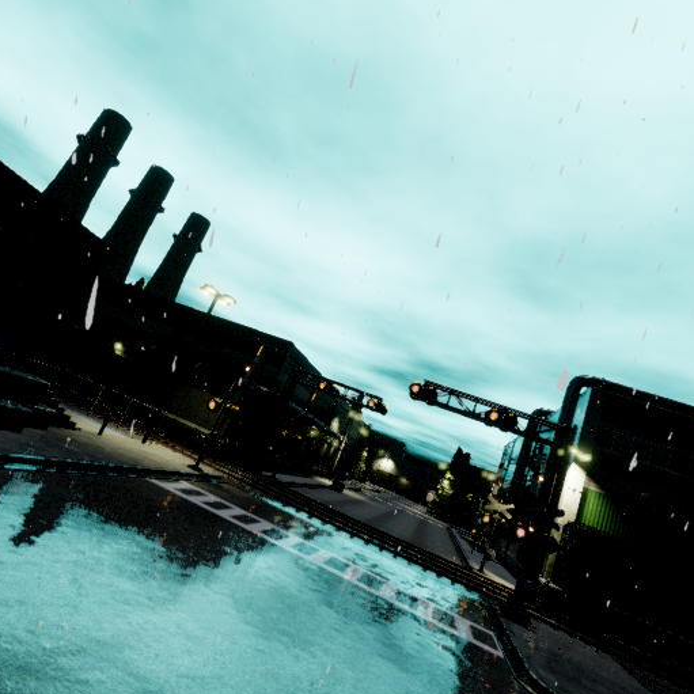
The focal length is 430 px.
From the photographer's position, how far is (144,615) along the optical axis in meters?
7.60

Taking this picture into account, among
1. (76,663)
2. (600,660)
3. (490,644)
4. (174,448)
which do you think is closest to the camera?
(76,663)

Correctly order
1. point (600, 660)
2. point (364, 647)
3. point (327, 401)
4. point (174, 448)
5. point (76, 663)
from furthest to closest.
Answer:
point (327, 401)
point (174, 448)
point (600, 660)
point (364, 647)
point (76, 663)

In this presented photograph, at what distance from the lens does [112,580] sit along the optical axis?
8.34 meters

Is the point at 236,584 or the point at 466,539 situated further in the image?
the point at 466,539

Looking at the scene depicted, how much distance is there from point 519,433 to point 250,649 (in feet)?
59.6

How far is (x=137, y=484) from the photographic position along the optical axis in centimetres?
1643

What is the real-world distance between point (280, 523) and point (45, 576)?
1347 cm

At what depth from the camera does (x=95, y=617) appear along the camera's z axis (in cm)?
696

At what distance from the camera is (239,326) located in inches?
1534

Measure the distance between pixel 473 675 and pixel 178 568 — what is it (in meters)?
7.99

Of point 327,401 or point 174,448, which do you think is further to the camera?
point 327,401

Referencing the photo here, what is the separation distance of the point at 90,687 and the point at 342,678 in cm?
475

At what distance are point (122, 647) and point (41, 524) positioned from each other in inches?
177

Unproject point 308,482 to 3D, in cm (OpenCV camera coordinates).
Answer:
(-391, 1408, 4456)

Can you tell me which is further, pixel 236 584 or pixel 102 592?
pixel 236 584

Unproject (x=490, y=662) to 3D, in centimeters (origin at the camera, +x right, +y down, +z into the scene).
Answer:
(425, 936, 1299)

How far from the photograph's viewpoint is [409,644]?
11628mm

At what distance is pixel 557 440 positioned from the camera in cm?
2153

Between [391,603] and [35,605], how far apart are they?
11276 mm

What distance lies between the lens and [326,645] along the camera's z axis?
945 cm

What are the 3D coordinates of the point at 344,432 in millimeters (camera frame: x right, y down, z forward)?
(-443, 13525, 67452)

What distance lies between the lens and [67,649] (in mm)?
5945
